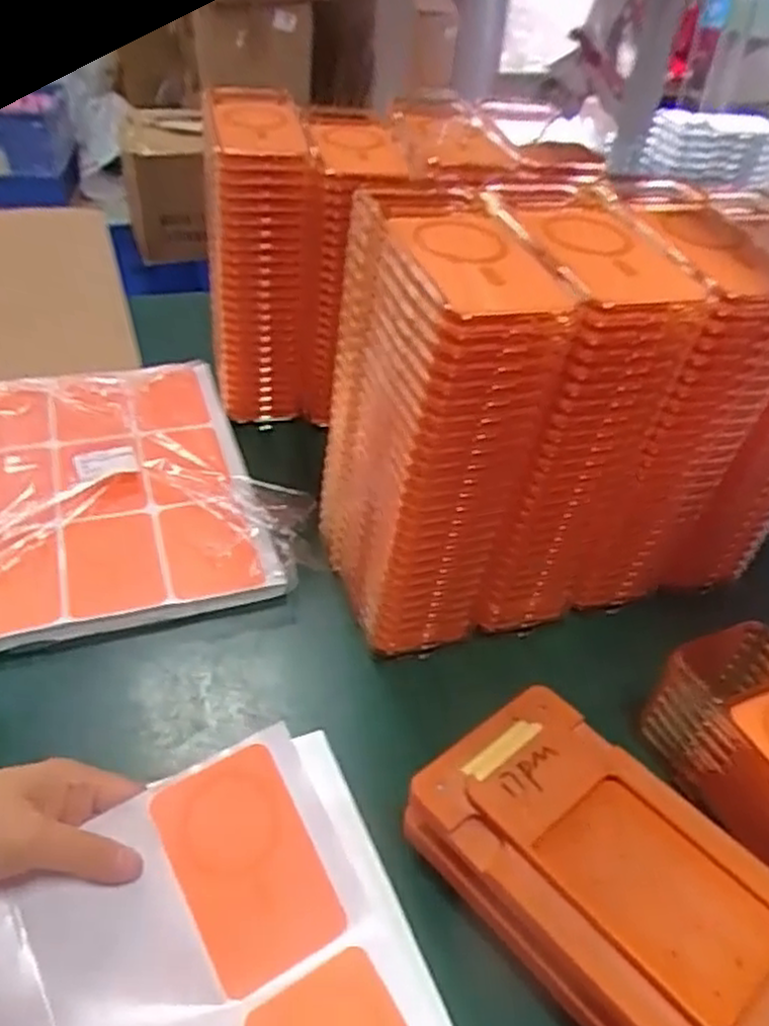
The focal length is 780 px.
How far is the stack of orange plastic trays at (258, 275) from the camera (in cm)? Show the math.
Opposite edges: (256, 90), (265, 422)
Physical size ≈ 31.6 cm
Apparent size = √((265 − 256)² + (422 − 90)²) = 332 px
Distance = focal length × physical size / apparent size = 780 × 31.6 / 332 = 74.2 cm
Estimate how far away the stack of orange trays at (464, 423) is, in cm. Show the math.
Opposite edges: (459, 195), (408, 653)
Physical size ≈ 31.2 cm
Apparent size = √((459 − 408)² + (653 − 195)²) = 461 px
Distance = focal length × physical size / apparent size = 780 × 31.2 / 461 = 52.8 cm
